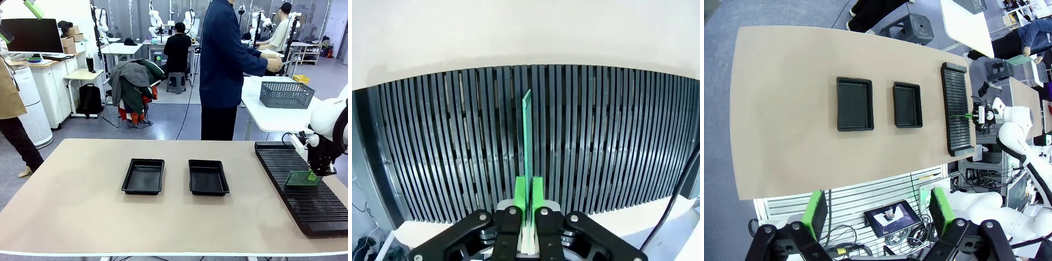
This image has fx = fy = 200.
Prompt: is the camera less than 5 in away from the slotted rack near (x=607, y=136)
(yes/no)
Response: no

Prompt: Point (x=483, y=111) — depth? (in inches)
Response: 7.0

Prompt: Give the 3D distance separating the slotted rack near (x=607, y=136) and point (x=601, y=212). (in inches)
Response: 4.1

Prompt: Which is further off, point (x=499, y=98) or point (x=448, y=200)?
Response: point (x=448, y=200)

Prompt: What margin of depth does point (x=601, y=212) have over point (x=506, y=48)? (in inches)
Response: 1.8

